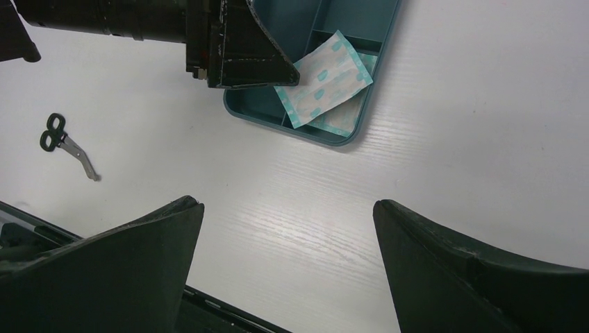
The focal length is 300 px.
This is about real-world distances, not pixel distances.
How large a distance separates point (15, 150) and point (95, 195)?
207 mm

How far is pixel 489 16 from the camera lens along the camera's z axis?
272 millimetres

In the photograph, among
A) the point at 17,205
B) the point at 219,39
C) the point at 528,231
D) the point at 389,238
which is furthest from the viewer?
the point at 17,205

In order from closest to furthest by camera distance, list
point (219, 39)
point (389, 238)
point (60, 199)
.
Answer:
point (389, 238) → point (219, 39) → point (60, 199)

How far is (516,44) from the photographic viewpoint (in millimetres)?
264

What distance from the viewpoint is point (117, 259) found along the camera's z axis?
78 millimetres

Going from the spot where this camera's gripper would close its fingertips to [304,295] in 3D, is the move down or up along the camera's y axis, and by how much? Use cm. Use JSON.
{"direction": "down", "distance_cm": 12.3}

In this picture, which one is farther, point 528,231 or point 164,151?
point 164,151

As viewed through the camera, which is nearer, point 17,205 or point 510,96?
point 510,96

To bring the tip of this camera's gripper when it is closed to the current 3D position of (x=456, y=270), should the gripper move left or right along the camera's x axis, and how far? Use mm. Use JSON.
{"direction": "right", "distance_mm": 44}

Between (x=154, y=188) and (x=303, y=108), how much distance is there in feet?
0.766

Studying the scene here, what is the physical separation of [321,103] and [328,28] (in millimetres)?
89

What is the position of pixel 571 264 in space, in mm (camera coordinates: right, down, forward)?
(230, 82, 245)

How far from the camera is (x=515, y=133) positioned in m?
0.262

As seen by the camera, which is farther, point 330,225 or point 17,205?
point 17,205

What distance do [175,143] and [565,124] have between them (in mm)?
407

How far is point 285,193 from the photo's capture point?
333 mm

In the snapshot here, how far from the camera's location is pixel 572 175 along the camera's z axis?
0.247 m

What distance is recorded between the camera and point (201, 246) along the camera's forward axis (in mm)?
369

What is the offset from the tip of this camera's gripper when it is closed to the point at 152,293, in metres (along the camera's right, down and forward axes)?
(-0.043, 0.024, -0.052)

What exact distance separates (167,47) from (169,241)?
0.365 m

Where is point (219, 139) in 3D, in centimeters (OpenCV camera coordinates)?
(-8.9, -3.2, 36.6)

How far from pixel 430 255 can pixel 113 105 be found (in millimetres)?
467

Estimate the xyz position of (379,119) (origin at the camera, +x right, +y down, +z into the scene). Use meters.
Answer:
(0.088, -0.046, 0.302)

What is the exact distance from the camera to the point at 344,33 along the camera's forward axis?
0.316 metres

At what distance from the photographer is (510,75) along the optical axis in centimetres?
26.5

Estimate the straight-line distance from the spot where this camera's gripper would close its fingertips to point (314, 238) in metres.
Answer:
0.183
